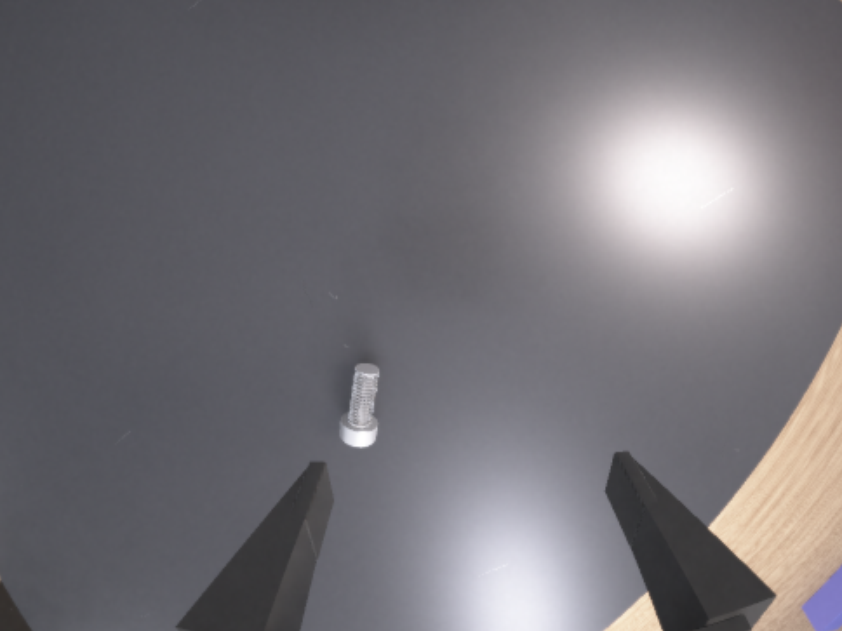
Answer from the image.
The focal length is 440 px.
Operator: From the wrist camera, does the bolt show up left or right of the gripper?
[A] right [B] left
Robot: [B]
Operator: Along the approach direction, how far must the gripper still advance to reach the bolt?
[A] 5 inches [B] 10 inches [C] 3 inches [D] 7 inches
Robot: [A]
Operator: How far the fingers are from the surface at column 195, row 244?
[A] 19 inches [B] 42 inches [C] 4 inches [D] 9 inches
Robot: [D]
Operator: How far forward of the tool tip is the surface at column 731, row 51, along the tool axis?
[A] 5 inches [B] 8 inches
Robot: [A]
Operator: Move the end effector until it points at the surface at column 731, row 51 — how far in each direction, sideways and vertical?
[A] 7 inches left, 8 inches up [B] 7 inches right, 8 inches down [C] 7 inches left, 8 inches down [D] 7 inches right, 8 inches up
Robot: [D]
